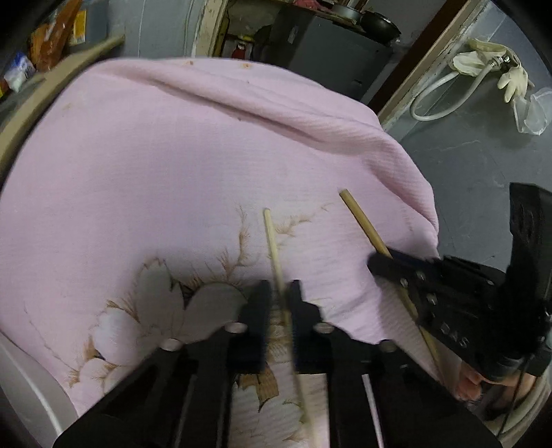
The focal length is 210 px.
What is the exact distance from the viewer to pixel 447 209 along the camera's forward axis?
22.42 inches

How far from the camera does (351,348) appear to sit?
0.067 metres

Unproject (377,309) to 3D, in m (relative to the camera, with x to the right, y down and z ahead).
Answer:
(0.076, 0.059, 0.140)

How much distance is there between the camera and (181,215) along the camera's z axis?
11.9 cm

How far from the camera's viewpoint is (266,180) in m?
0.151

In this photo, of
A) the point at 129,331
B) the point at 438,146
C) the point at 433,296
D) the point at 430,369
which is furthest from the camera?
the point at 438,146

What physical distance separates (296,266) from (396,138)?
35.58 inches

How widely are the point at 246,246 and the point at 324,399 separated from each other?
0.368 feet

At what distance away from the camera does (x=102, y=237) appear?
9.5 cm

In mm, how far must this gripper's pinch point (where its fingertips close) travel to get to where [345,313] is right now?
51

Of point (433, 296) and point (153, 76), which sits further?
point (153, 76)

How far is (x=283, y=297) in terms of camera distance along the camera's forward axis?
4.86 inches

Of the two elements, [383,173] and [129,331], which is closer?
[129,331]

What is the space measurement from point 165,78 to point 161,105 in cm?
4.0

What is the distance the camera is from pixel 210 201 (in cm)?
12.9

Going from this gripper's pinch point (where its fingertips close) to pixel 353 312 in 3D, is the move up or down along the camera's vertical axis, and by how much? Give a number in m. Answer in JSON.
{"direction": "down", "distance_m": 0.021}

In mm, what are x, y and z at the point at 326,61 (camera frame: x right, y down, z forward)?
(231, -802, 733)

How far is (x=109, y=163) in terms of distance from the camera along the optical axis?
0.111m

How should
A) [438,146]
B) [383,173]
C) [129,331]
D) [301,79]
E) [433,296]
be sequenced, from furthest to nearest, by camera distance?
[438,146] > [301,79] > [383,173] > [433,296] > [129,331]

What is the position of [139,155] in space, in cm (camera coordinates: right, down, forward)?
(-9.9, -5.5, 12.1)

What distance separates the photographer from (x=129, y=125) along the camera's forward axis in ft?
0.412

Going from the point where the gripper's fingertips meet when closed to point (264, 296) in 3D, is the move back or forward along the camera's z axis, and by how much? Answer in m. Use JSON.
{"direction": "back", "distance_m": 0.027}

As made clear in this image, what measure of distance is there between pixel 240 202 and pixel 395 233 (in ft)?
0.471

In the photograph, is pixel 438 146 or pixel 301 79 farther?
pixel 438 146

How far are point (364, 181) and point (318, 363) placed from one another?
176mm

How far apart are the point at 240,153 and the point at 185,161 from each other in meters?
0.043

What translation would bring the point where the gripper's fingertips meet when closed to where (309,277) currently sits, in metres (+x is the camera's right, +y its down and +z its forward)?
(0.021, -0.006, 0.004)
